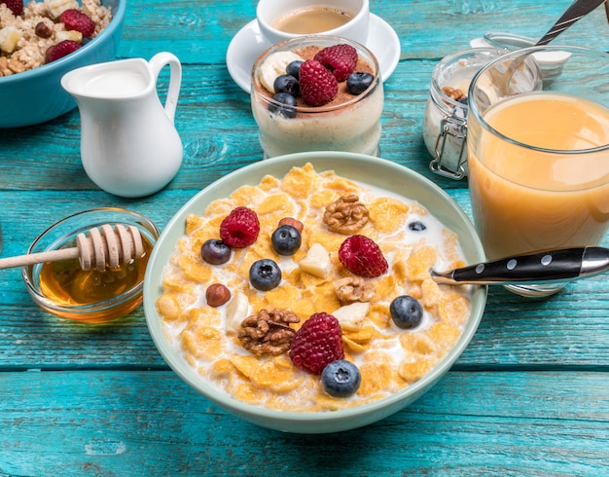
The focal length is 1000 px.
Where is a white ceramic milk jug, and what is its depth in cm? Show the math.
Location: (127, 124)
Opposite edges: (118, 61), (137, 196)
Apparent size = sqrt((137 - 118)**2 + (196 - 61)**2) = 136 px
Real size ~ 8.3 cm
Distance from the camera = focal length * real size / apparent size = 1000 * 8.3 / 136 = 61.0 cm
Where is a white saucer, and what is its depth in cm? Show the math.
Location: (258, 45)
Opposite edges: (227, 55), (398, 43)
Apparent size = sqrt((398 - 227)**2 + (55 - 43)**2) = 171 px
Real size ~ 12.1 cm
Distance from the camera = focal length * real size / apparent size = 1000 * 12.1 / 171 = 70.8 cm
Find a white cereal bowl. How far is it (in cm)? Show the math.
Location: (354, 172)
Opposite edges: (164, 359), (462, 213)
Apparent size = sqrt((462 - 164)**2 + (359 - 213)**2) = 332 px
Real size ~ 17.7 cm
Distance from the camera = focal length * real size / apparent size = 1000 * 17.7 / 332 = 53.3 cm
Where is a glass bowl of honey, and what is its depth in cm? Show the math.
Location: (92, 282)
Opposite edges: (33, 299), (159, 233)
Apparent size = sqrt((159 - 33)**2 + (299 - 233)**2) = 142 px
Real size ~ 8.2 cm
Distance from the camera = focal length * real size / apparent size = 1000 * 8.2 / 142 = 57.7 cm
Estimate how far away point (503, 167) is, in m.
0.522
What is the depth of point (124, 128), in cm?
60.0
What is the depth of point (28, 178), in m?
0.655
